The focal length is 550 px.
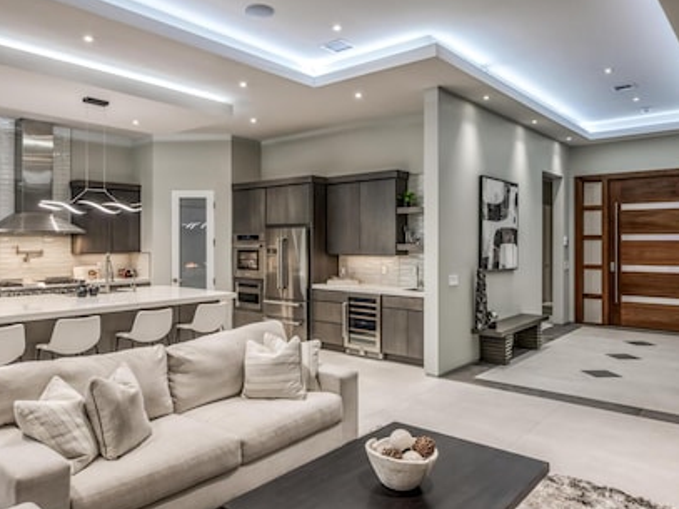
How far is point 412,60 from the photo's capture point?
5.13 meters

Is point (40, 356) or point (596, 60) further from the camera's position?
point (596, 60)

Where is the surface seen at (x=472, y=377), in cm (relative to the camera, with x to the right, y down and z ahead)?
(142, 133, 597)

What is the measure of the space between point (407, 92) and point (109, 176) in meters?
5.06

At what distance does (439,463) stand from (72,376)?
193cm

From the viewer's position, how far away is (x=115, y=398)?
2.58 meters

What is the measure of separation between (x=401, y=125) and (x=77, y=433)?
19.6 feet

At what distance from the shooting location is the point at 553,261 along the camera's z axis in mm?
9651

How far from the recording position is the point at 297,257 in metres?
7.62

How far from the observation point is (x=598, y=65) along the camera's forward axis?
6.19 metres

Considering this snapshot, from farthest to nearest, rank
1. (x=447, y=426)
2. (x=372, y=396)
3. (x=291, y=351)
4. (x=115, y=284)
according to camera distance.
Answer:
(x=115, y=284), (x=372, y=396), (x=447, y=426), (x=291, y=351)

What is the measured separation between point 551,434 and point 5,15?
5.14 m

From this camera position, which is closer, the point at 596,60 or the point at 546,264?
the point at 596,60

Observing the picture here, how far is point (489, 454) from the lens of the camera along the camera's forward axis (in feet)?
9.03

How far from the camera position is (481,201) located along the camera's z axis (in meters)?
6.80

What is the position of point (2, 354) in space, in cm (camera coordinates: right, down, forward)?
(-255, 76, 398)

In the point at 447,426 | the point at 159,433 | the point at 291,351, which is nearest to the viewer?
the point at 159,433

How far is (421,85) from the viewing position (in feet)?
19.3

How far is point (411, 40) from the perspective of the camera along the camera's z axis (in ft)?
17.2

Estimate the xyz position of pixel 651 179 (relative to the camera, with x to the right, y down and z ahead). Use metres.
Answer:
(4.90, -1.17, 9.12)

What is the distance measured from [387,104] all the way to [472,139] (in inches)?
42.8

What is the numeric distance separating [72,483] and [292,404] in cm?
140

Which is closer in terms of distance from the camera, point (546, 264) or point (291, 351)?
point (291, 351)
